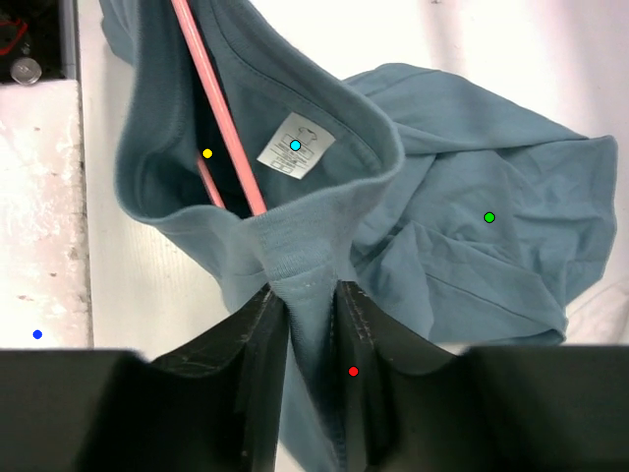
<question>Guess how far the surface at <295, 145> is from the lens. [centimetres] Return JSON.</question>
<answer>{"value_cm": 18.2}</answer>
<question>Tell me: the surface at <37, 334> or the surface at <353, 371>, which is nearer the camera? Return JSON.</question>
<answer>{"value": "surface at <353, 371>"}</answer>
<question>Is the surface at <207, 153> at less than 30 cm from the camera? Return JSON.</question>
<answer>{"value": true}</answer>
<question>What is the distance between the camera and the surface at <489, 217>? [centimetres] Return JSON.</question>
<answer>{"value_cm": 39.3}</answer>
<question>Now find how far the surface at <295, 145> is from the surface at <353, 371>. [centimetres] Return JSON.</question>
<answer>{"value_cm": 11.7}</answer>
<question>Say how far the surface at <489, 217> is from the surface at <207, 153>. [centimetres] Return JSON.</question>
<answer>{"value_cm": 30.4}</answer>
